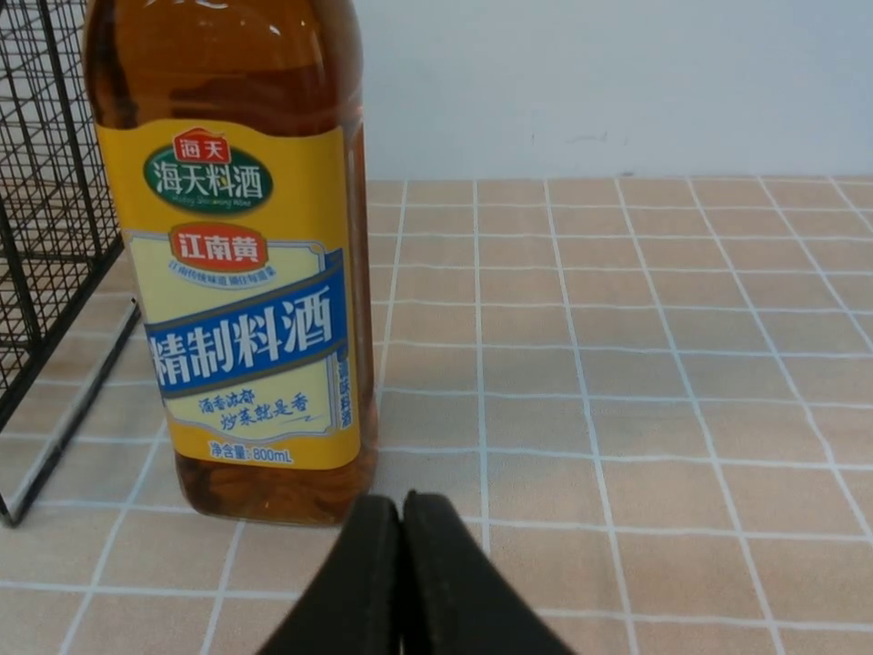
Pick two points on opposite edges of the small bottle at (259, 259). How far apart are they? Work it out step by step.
Actual span: about 7.6 cm
Edge pixels: (134, 265), (366, 255)
Span in pixels = sqrt((366 - 134)^2 + (265 - 255)^2) = 232 px
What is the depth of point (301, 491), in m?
0.318
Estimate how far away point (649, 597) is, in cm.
30.1
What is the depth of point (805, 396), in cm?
39.1
